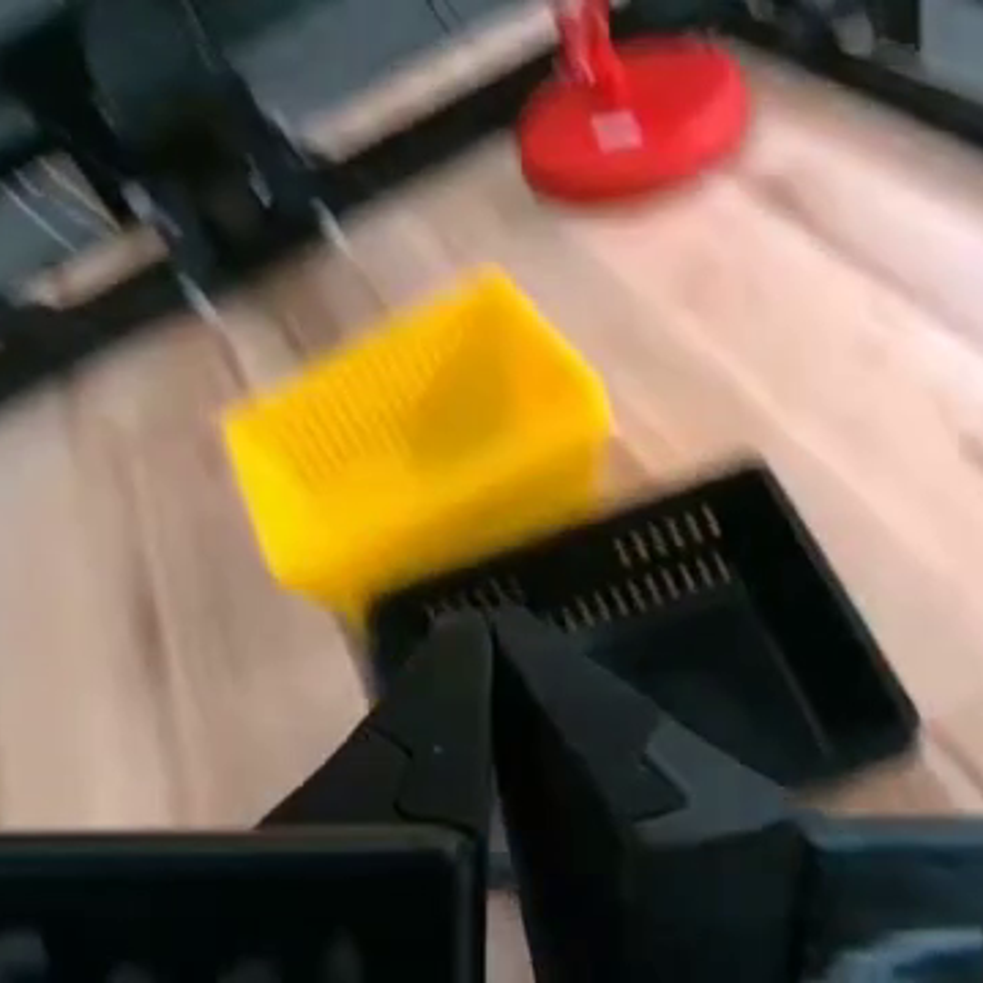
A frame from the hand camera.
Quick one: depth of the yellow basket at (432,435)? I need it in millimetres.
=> Around 449mm.
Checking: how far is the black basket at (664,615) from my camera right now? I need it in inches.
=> Maybe 13.8in.
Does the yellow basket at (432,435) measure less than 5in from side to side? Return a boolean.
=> false
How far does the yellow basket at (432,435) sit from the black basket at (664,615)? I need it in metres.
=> Close to 0.154m.
